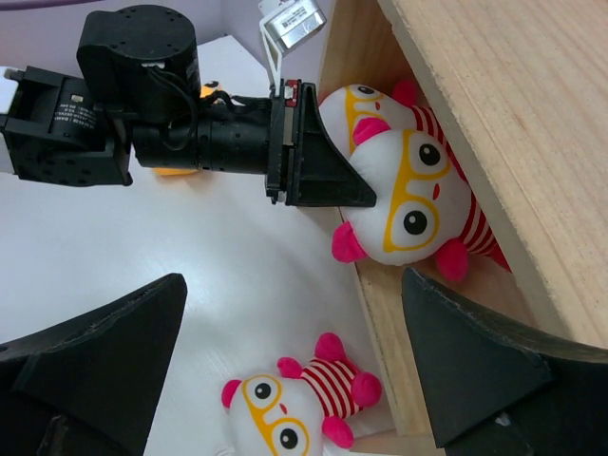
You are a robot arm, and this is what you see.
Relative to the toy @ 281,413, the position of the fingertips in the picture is higher.
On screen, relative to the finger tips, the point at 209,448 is lower.
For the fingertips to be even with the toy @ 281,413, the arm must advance 3.3 centimetres.
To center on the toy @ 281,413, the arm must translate left.
